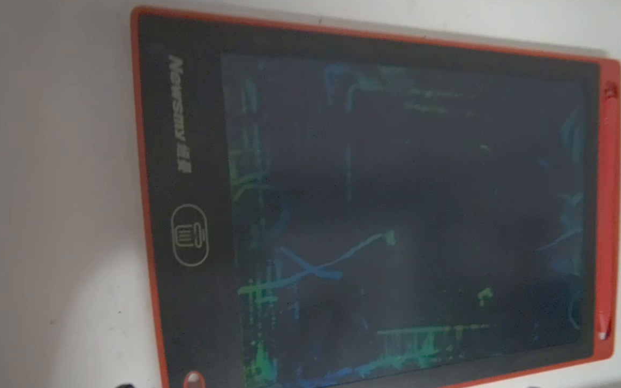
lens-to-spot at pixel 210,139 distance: 13.3 cm.
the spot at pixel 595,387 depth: 20.1 cm.
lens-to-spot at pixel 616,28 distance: 20.7 cm.
